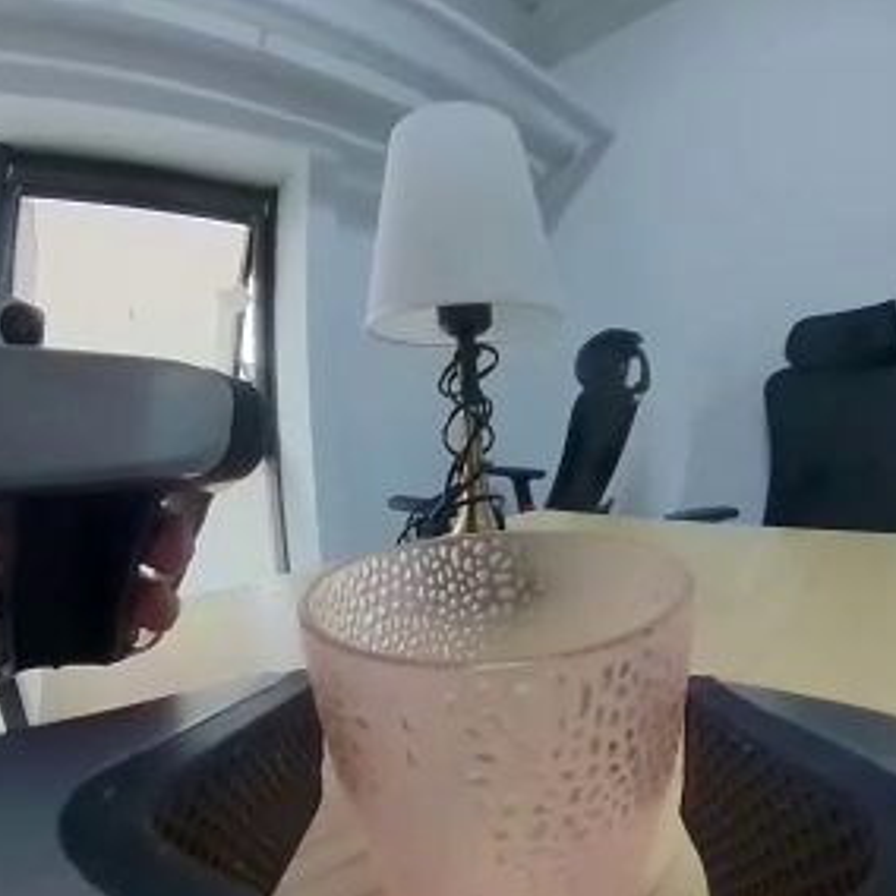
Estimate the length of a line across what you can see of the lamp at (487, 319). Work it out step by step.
Actual size ≈ 14.1 cm
Edge pixels: (371, 307), (553, 327)
Size in the image = √((553 - 371)² + (327 - 307)²) = 183 px
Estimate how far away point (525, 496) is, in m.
1.65
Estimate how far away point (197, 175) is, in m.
1.31
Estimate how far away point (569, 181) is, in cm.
179.5
